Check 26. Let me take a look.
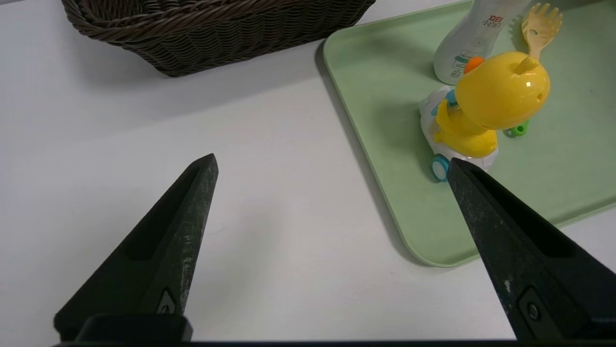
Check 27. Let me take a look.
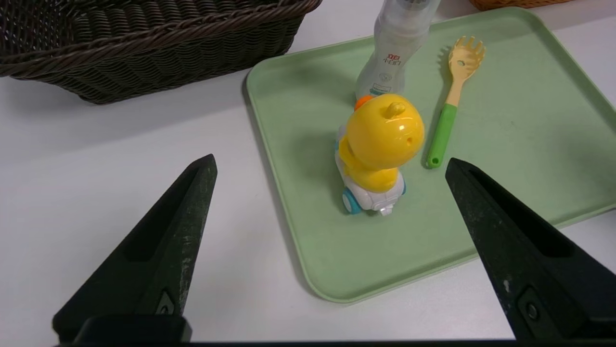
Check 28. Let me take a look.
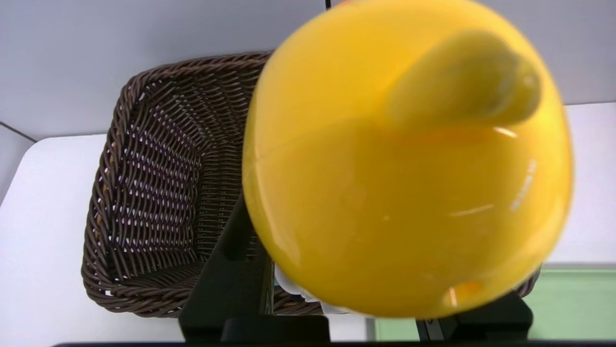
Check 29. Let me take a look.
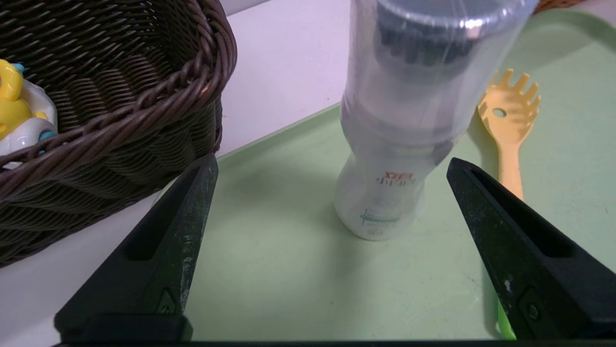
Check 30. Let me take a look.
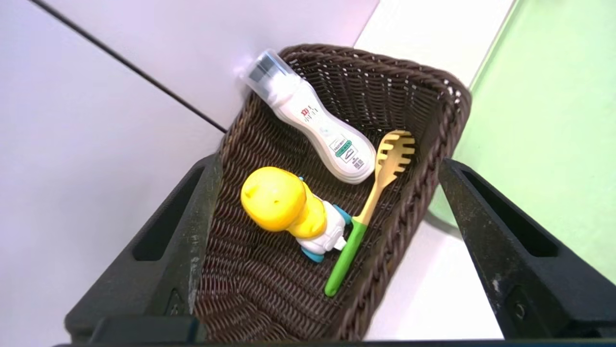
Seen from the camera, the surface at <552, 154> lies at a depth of two hundred seventy-three millimetres.
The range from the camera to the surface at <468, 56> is three hundred forty-four millimetres.
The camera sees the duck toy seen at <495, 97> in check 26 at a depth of two hundred four millimetres.
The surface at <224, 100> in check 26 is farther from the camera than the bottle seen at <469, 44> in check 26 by forty-five millimetres.
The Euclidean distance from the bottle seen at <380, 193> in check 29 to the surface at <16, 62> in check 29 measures two hundred ninety-four millimetres.
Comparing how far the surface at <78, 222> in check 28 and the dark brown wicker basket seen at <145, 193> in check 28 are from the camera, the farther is the surface at <78, 222> in check 28.
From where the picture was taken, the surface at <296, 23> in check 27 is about three hundred three millimetres away.
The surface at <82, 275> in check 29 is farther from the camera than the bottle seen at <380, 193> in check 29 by seventy millimetres.
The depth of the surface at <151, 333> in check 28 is two hundred eighty-seven millimetres.
